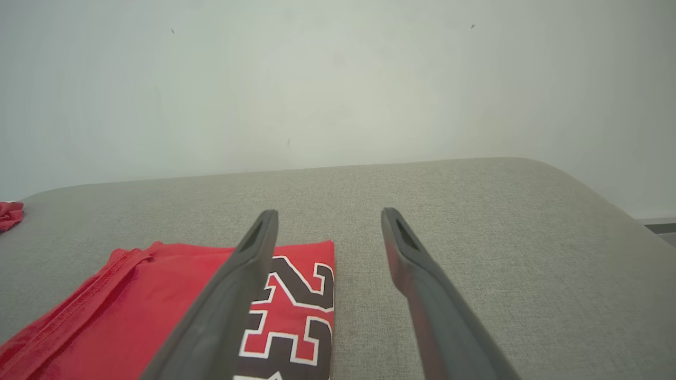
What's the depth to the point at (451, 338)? Relative to the camera, the point at (451, 338) sits at a depth of 6.1 centimetres.
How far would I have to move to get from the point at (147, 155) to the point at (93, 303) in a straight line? A string stretched from the point at (147, 155) to the point at (93, 303) would measure 55.2 centimetres.
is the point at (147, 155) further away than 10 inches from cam Yes.
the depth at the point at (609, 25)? In this image, the depth of the point at (609, 25) is roughly 43.8 centimetres.
